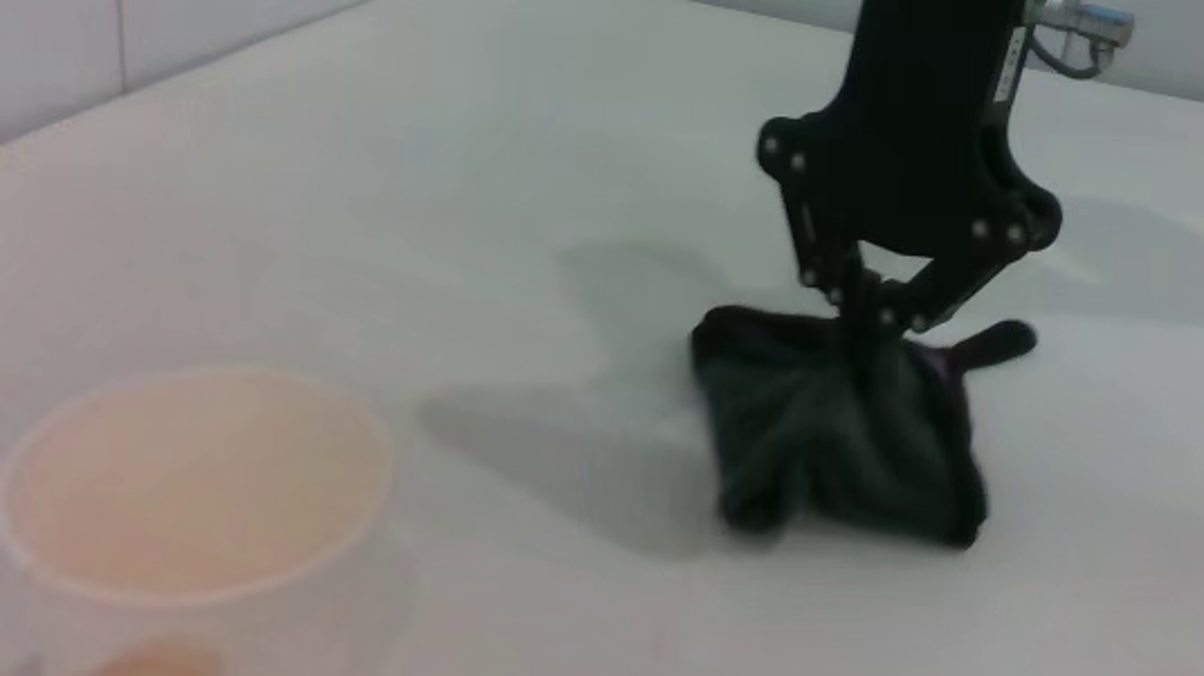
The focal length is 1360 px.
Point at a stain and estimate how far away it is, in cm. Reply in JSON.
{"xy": [167, 665], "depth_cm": 23.5}
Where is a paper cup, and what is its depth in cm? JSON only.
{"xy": [192, 513], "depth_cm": 28.4}
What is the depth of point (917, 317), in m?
0.414
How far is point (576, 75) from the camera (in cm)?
75.6
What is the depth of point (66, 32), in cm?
60.3
